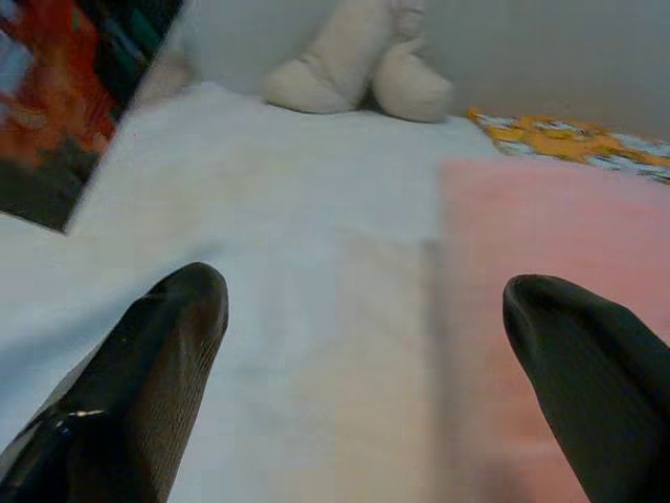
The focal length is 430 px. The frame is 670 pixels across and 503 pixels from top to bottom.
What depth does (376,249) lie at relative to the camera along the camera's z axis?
0.453m

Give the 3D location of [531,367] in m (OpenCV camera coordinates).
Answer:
(0.044, 0.027, 0.093)

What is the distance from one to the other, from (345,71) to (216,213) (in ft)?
2.151

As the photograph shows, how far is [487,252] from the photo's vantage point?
0.837ft

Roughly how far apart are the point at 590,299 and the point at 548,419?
0.091ft

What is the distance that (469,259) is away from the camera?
0.268 m

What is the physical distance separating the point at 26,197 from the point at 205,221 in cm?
26.2

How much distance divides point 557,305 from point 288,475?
196 mm

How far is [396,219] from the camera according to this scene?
527 millimetres

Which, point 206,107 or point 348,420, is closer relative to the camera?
point 348,420

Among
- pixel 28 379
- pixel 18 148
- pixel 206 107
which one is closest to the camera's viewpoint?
pixel 18 148

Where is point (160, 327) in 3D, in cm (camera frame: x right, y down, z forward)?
(-2.8, 1.3, 6.9)

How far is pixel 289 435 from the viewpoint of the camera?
0.817ft

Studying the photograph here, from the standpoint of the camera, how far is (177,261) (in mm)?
396

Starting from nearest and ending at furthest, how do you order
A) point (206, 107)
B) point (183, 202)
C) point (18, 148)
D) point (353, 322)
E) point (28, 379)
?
1. point (18, 148)
2. point (28, 379)
3. point (353, 322)
4. point (183, 202)
5. point (206, 107)

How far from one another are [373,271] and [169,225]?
0.225 metres

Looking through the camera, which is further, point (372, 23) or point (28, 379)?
point (372, 23)

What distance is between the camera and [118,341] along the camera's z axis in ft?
0.218

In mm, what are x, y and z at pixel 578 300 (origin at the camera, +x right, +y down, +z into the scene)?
(47, 10, 80)

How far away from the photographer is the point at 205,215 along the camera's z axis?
1.600 ft

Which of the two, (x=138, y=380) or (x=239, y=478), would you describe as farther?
(x=239, y=478)

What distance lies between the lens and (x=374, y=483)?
9.05 inches

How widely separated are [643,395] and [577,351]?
14 mm
